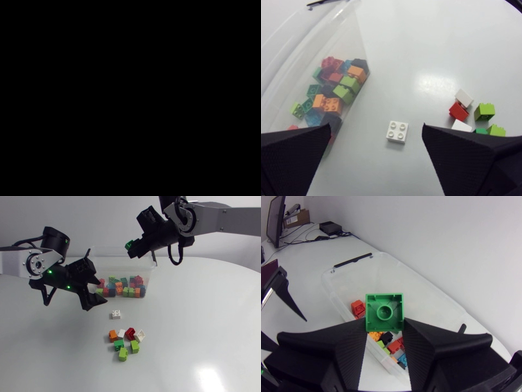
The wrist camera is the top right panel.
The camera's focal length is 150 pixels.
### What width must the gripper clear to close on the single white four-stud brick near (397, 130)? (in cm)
3.1

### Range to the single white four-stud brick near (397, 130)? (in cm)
23.3

